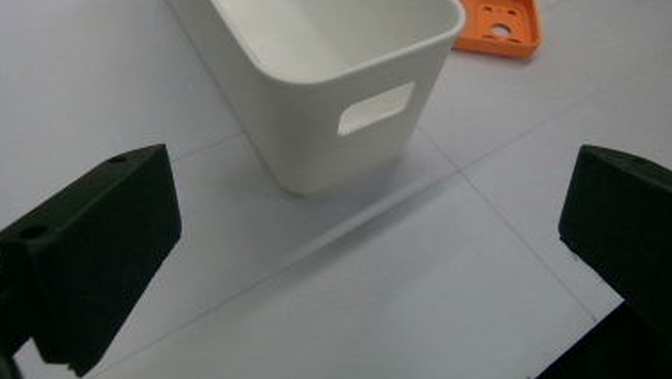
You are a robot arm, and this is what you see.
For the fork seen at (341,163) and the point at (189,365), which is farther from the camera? Not in this picture
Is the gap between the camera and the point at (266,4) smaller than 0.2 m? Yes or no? No
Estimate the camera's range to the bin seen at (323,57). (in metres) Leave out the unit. 0.281
